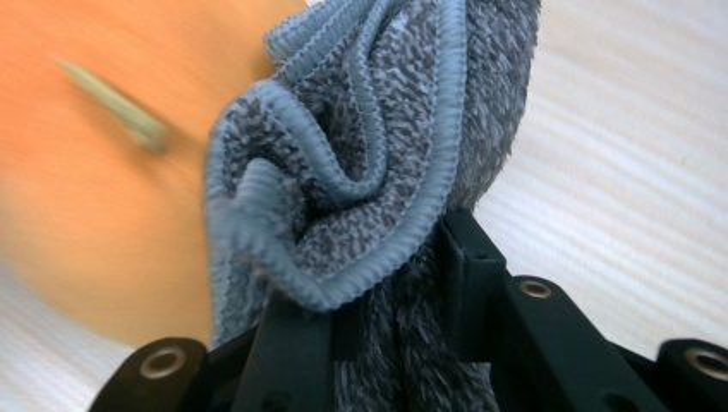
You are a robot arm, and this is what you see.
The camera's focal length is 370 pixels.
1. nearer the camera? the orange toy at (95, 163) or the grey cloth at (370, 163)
grey cloth
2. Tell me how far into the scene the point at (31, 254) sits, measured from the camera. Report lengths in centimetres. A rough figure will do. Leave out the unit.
16
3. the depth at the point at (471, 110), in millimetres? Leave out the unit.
91
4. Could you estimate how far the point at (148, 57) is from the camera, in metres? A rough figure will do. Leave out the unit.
0.19
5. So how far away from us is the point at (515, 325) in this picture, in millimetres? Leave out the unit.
64
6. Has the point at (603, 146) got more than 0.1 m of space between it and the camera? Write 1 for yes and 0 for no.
1
